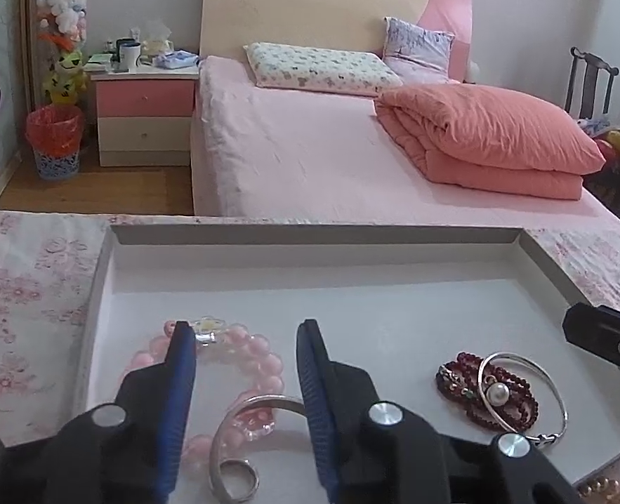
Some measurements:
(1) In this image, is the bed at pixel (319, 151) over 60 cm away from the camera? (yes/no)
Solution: Yes.
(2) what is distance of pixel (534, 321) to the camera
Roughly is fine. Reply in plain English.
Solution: About 29 cm.
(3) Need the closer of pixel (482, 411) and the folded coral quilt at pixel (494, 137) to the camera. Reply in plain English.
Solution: Pretty sure it's pixel (482, 411).
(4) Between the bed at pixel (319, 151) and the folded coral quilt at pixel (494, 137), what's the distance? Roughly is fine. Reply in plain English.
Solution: Roughly 51 cm.
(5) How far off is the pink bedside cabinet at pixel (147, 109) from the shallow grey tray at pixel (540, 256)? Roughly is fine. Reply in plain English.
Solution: ~173 cm
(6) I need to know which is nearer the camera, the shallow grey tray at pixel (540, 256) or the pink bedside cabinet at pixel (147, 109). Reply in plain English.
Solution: Should be the shallow grey tray.
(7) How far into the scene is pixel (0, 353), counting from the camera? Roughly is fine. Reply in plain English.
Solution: The camera is 18 cm from pixel (0, 353).
